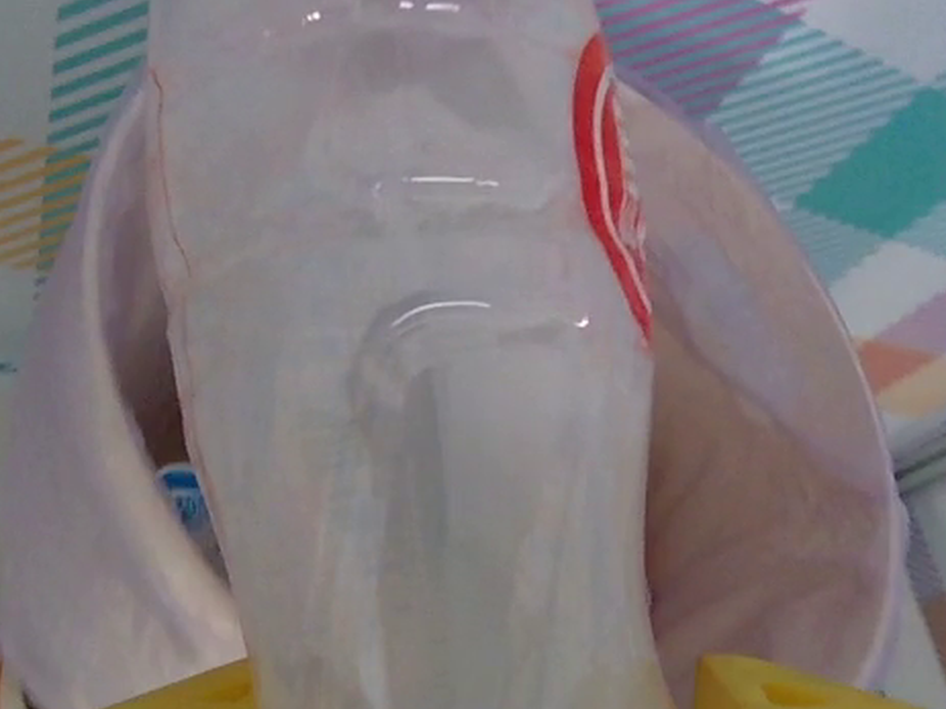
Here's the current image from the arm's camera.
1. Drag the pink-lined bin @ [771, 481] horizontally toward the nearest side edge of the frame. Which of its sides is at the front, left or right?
right
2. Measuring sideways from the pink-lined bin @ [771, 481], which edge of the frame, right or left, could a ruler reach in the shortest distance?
right
